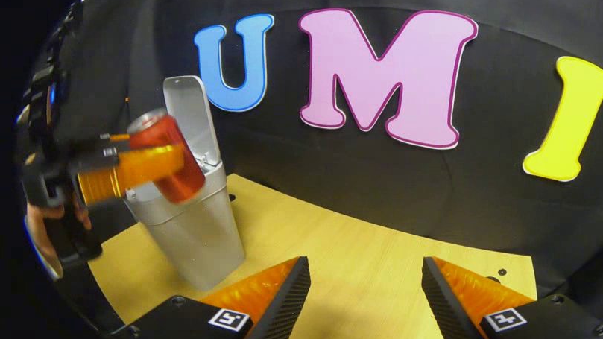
So how far away from us is the point at (544, 64) in this picture? Round it. -> 0.20 m
Checking: how far is the point at (339, 176) from my camera right now? Round it. -> 0.62 m
In terms of depth, which comes first from the camera: the point at (299, 28) or the point at (457, 21)? -> the point at (457, 21)
